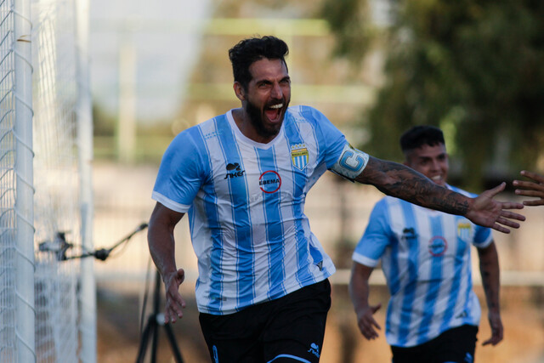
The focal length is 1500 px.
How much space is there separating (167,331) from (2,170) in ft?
15.7

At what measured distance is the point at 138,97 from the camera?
4772cm

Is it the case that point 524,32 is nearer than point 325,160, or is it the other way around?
point 325,160

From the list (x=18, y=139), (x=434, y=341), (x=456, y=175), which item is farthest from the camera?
(x=456, y=175)

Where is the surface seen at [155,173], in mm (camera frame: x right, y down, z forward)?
(-3553, -233, 45562)

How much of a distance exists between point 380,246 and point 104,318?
1782 centimetres

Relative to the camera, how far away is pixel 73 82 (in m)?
11.5

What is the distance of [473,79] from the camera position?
24.2 metres

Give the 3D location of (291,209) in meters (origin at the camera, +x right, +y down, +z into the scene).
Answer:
(0.11, 0.16, 8.35)

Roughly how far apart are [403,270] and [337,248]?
23.4m

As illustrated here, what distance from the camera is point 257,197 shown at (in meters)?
8.12

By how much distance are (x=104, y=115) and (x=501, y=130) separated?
2325cm

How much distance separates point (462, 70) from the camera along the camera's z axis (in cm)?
2428

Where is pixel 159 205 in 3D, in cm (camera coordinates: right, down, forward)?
(-61, 13, 806)

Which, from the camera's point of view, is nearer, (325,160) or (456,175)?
(325,160)

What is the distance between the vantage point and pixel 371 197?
41.3 m

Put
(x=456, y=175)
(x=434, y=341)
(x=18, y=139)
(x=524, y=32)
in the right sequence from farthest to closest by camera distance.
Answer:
(x=456, y=175) → (x=524, y=32) → (x=434, y=341) → (x=18, y=139)

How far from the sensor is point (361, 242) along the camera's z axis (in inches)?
432

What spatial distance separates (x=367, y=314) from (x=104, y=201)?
22.5 m

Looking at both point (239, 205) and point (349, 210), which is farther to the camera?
point (349, 210)

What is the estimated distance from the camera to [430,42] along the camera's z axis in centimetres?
2444

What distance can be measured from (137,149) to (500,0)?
24837 mm

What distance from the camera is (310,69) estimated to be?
4734cm
